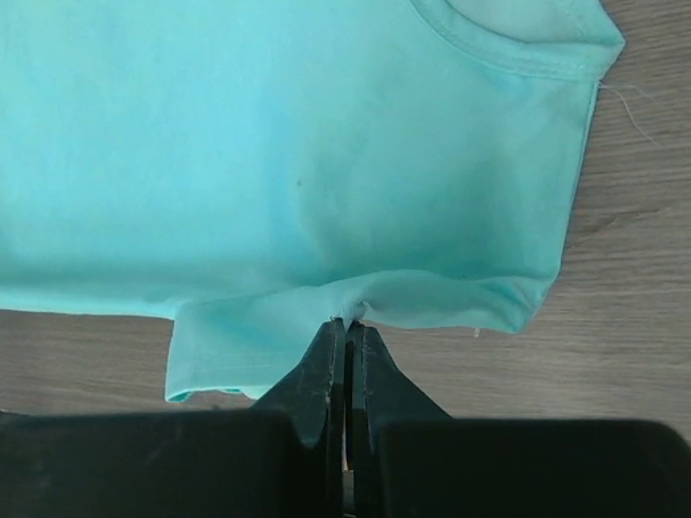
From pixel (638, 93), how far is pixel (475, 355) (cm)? Just about 14.3 centimetres.
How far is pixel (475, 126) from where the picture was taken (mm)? 249 millimetres.
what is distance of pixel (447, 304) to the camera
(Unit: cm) 22.8 centimetres from the camera.
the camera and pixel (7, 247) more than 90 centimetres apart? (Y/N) N
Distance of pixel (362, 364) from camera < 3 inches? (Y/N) N
